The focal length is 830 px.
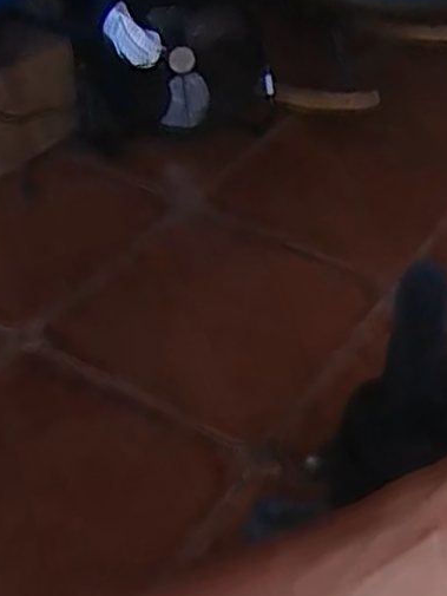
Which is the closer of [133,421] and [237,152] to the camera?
[133,421]

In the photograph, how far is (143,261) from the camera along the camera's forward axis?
1642 mm

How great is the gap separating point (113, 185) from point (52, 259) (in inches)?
10.12

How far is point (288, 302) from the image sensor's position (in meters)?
1.51

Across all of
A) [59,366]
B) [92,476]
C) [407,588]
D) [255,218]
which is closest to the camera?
[407,588]

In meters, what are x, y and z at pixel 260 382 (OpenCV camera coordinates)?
(0.059, 0.135, 1.337)

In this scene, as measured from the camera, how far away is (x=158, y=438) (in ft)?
4.27

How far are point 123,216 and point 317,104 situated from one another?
0.56 metres

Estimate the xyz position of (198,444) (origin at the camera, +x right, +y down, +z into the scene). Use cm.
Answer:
(-3.6, 22.0, 126.8)

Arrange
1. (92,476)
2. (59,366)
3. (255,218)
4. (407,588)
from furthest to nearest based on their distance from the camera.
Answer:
(255,218)
(59,366)
(92,476)
(407,588)

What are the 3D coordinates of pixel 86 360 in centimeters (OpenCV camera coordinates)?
(-23.6, 10.7, 146.5)

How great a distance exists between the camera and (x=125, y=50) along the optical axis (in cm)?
169.4

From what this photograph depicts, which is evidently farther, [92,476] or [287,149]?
[287,149]

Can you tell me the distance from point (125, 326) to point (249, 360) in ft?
0.80

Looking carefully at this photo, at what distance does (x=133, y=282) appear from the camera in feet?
5.25

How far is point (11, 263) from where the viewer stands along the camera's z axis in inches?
62.00

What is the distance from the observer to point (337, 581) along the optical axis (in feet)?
0.96

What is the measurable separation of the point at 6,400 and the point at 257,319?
0.45m

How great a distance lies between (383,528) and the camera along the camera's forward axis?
29.1 cm

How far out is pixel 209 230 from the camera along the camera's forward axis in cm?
170.8

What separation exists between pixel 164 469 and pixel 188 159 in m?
0.83

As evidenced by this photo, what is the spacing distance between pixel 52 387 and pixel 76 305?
0.18m

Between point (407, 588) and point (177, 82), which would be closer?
point (407, 588)
